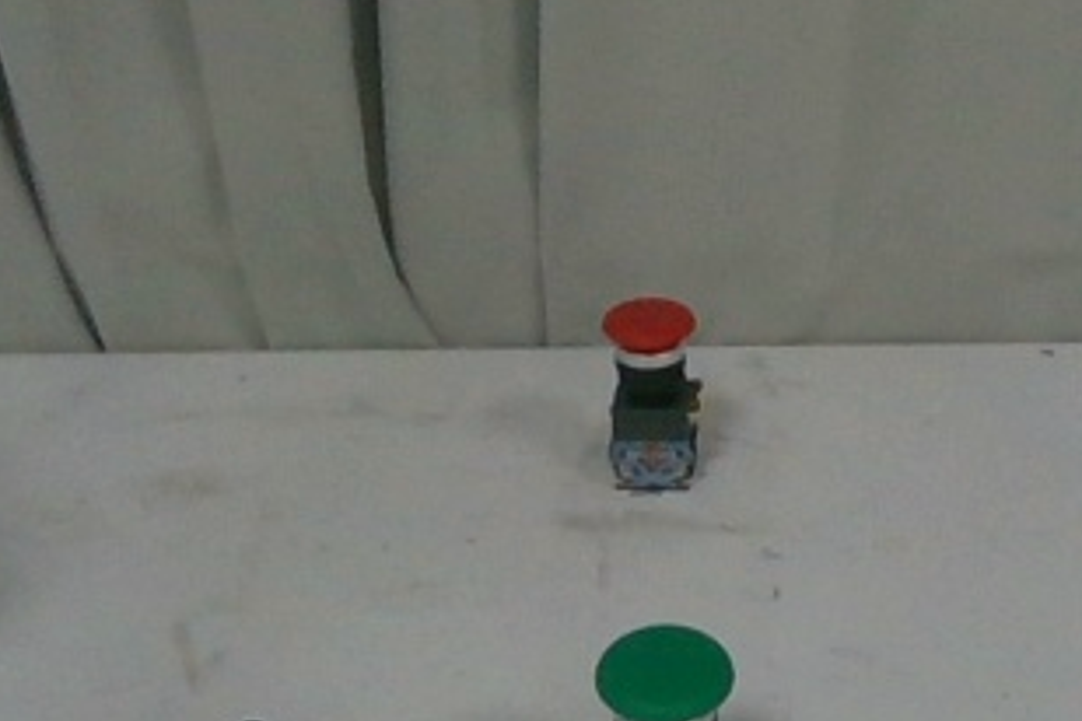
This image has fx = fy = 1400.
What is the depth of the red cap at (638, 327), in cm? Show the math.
True size ~ 3.7 cm
Opposite edges: (604, 327), (695, 327)
Size in pixels = 695 - 604 = 91 px
Distance from the camera = focal length * true size / size in pixels = 1400 * 3.7 / 91 = 56.9 cm
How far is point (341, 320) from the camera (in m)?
0.693
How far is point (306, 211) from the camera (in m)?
0.647
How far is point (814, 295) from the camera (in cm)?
68.3
